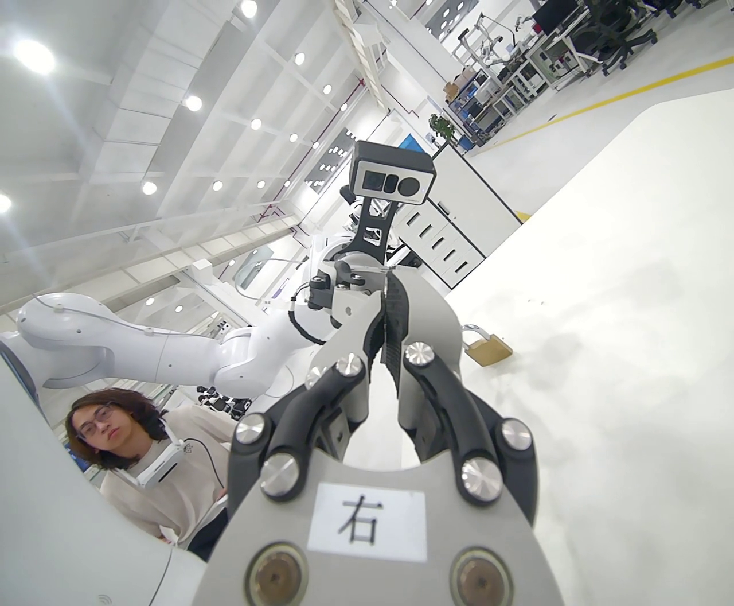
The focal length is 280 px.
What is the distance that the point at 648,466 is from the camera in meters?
0.145

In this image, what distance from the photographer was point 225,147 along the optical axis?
408.8 cm

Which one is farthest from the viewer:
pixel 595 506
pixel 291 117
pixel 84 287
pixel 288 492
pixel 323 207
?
pixel 323 207

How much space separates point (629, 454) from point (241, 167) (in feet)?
18.553

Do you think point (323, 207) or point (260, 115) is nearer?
point (260, 115)

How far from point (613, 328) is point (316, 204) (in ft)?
19.933

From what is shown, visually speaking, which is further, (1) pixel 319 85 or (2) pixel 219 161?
(1) pixel 319 85

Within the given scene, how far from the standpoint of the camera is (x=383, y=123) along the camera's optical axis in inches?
222.71

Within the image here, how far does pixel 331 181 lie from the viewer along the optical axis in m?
5.749

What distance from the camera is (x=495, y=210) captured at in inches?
76.79

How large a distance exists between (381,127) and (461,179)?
15.314ft

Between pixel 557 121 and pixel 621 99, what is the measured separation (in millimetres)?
1155

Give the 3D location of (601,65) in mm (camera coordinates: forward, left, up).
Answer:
(3074, -3061, 2927)

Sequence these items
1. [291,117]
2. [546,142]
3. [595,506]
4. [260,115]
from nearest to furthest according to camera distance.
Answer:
[595,506]
[546,142]
[260,115]
[291,117]

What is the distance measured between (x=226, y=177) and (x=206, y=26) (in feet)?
7.625

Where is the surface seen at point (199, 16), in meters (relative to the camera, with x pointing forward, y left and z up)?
(2.399, 1.577, 2.714)

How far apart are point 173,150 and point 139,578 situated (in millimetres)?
4477

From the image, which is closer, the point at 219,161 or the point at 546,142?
the point at 546,142

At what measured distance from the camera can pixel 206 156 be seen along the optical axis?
391.2 centimetres

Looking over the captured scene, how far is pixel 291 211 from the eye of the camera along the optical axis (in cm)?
617.8

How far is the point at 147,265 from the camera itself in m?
4.288

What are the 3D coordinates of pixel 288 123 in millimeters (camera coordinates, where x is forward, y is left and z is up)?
(4797, 1304, 3071)

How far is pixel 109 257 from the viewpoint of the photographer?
3.747m
